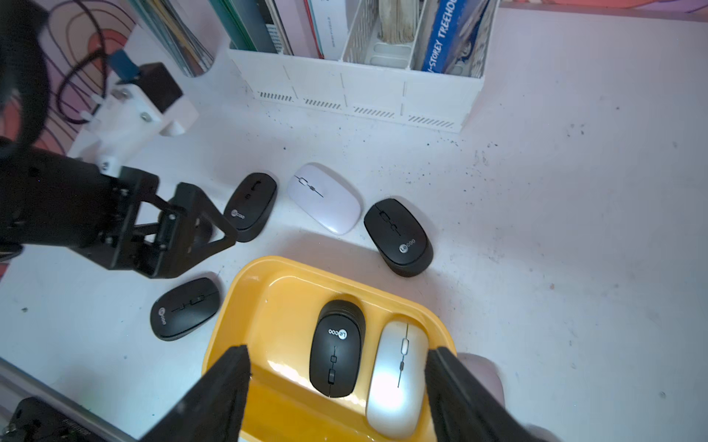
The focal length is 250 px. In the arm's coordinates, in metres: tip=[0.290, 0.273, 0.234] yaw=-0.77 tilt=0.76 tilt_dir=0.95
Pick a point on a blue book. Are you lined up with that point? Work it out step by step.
Blue book: at (445, 34)
Spot straight below the gripper: (370, 318)
Error right in the image ~ 0.093 m
Error up in the image ~ 0.284 m
Image right, in the arm's axes = (cos(yaw), sin(yaw)) = (cos(-0.77), sin(-0.77)) = (0.718, -0.696)
Image up, in the arm's axes = (-sin(yaw), cos(yaw)) = (0.696, 0.718)
Move = error right * image right + error up * image up = 0.093 * (0.718, -0.696) + 0.284 * (0.696, 0.718) = (0.264, 0.139) m
Goal = tip + move = (0.290, 0.273) + (0.264, 0.139) = (0.554, 0.412) m
Length of the move = sqrt(0.264**2 + 0.139**2) = 0.298 m
Lined up (within 0.02 m)? 0.298 >= 0.02, so no
